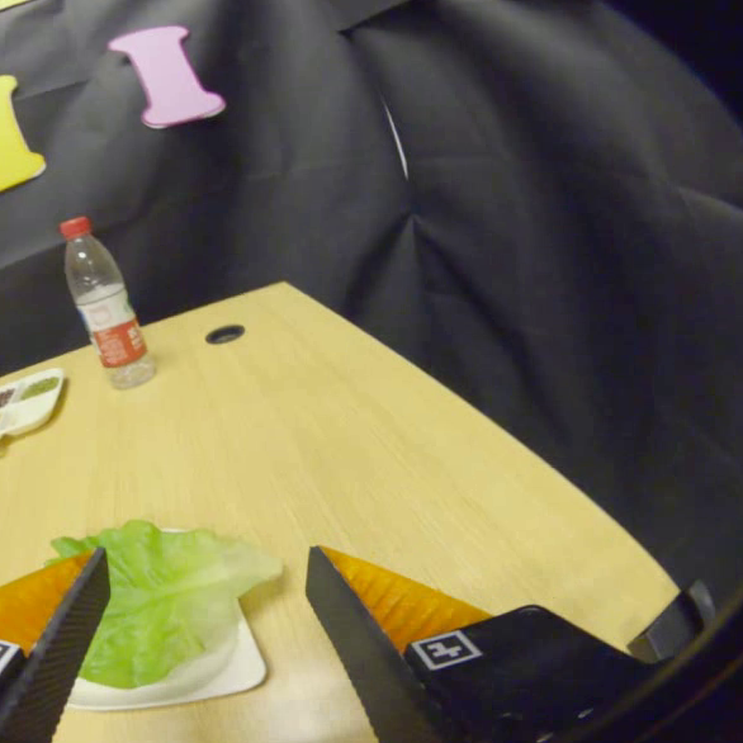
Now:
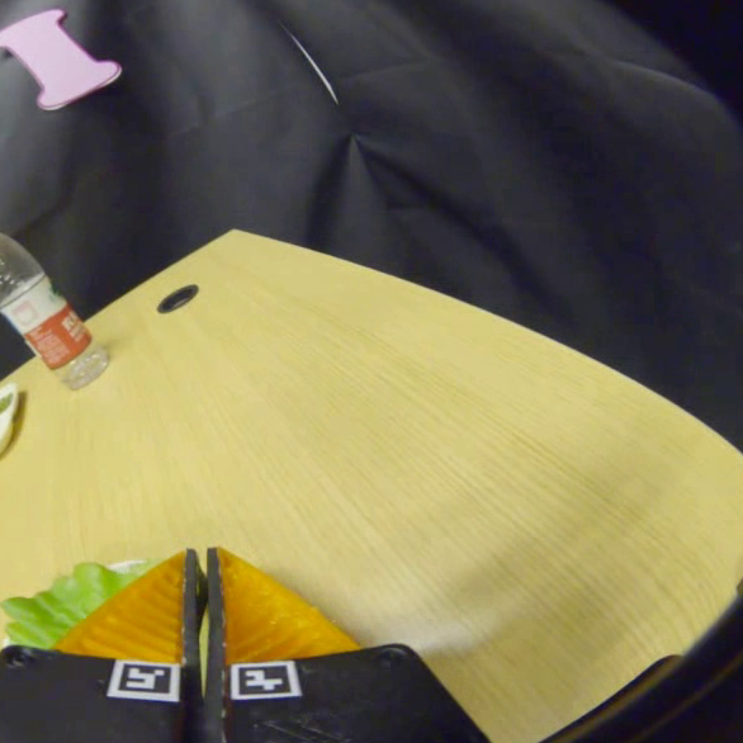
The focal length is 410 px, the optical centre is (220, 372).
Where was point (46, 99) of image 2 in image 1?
[150, 116]
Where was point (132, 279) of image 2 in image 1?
[182, 303]
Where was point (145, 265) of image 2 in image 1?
[195, 293]
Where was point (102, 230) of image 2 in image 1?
[168, 251]
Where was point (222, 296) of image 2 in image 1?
[264, 341]
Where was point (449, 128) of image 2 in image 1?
[499, 229]
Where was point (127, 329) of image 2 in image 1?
[175, 348]
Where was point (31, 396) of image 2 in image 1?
[72, 383]
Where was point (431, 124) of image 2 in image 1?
[485, 222]
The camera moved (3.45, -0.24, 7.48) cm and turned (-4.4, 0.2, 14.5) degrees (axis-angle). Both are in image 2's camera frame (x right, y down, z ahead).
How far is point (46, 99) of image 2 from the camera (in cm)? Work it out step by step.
Match in image 1: (150, 116)
Lens distortion: too large to triangulate
Depth by eye ≈ 52.1 cm
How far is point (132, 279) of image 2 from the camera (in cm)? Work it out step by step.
Match in image 1: (182, 303)
Lens distortion: too large to triangulate
Depth by eye ≈ 74.3 cm
